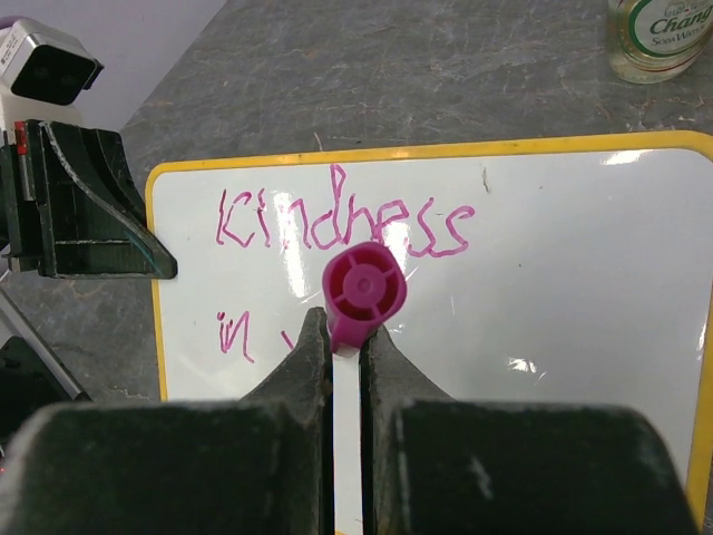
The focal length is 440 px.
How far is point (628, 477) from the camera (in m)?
0.031
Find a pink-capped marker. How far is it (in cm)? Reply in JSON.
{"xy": [362, 279], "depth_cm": 7.4}
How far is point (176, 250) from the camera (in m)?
0.276
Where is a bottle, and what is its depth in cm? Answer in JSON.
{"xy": [657, 38], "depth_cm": 28.4}
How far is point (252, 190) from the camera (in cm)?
23.9
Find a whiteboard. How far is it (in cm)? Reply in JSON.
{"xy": [555, 256], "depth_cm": 16.8}
